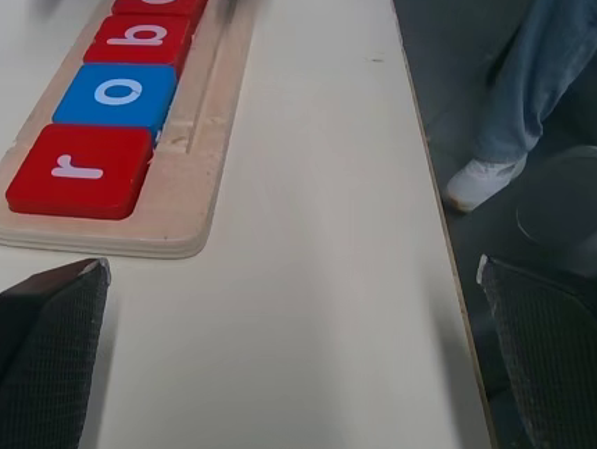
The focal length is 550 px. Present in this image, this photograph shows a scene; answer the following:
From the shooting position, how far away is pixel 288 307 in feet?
0.406

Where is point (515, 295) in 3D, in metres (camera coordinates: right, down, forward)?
(0.036, 0.012, 0.094)

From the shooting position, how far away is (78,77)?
158 mm

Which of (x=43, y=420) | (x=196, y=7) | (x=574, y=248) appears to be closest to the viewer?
(x=43, y=420)

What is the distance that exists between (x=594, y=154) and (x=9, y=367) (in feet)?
1.101

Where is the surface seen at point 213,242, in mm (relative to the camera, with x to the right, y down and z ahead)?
(-21, 5, 135)

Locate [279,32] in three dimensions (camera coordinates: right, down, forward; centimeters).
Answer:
(-0.7, -7.1, 20.2)

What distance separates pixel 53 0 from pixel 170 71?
8.7 cm

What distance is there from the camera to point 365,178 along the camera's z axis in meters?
0.154

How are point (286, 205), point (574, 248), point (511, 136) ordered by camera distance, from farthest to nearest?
1. point (511, 136)
2. point (574, 248)
3. point (286, 205)

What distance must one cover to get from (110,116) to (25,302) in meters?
0.085

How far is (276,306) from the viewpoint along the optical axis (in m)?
0.124

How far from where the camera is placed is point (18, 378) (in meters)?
0.064

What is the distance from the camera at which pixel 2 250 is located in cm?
12.8

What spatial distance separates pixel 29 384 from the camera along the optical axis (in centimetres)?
6.6

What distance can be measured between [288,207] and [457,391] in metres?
0.060

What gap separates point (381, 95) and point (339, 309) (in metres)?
0.085

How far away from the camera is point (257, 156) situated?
0.517ft

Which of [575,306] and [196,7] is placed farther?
[196,7]

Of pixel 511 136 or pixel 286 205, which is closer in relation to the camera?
pixel 286 205

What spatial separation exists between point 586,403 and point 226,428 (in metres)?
0.061

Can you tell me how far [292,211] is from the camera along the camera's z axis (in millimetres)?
144

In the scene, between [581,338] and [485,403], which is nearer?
[581,338]
